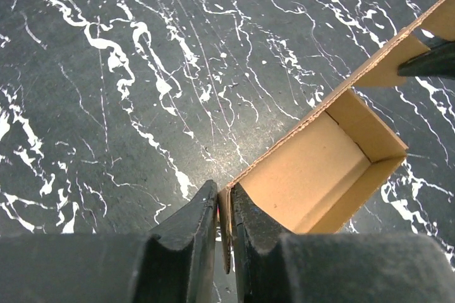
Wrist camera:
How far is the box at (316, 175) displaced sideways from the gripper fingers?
10.1 centimeters to the right.
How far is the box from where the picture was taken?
30.1 centimeters.
